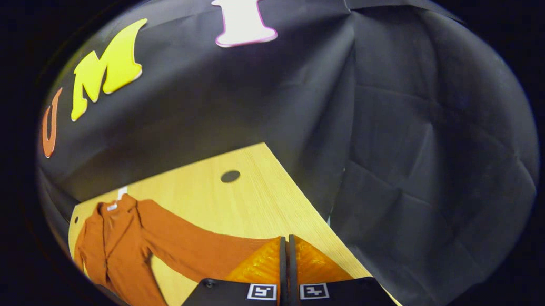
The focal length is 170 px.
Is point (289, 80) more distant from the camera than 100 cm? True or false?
false
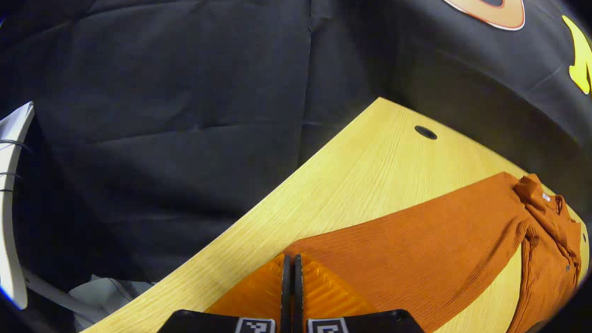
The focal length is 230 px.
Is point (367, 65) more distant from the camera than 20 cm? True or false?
true
